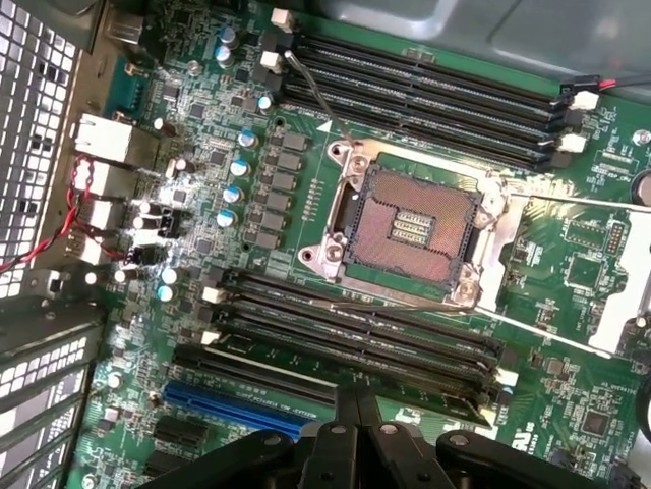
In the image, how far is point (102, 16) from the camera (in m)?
0.176

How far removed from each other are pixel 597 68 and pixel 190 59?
0.198 metres

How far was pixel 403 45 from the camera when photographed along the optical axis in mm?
201

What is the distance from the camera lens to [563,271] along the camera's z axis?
8.04 inches

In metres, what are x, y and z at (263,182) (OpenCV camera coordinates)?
(-0.031, -0.034, 0.206)

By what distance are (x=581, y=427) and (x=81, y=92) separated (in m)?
0.294

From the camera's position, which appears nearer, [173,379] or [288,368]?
[288,368]

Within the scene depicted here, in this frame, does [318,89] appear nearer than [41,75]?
No

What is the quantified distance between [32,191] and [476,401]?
0.225m

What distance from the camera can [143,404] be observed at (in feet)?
0.706

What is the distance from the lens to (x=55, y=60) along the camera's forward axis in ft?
0.526

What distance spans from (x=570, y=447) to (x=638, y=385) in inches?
1.86

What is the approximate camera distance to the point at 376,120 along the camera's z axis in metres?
0.200

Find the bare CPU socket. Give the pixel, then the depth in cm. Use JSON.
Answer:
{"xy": [407, 226], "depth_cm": 20.6}

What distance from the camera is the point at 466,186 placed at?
0.666 ft

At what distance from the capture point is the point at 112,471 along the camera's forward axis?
0.217m

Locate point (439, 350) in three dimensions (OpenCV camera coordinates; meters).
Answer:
(0.058, 0.052, 0.203)
